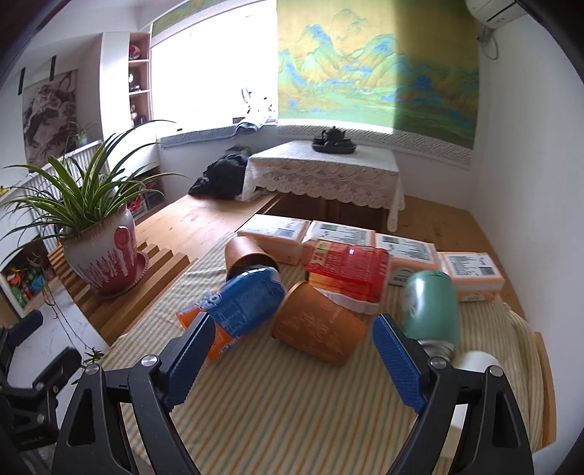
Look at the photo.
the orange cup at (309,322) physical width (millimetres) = 60
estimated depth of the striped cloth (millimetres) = 189
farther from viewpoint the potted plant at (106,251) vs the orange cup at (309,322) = potted plant
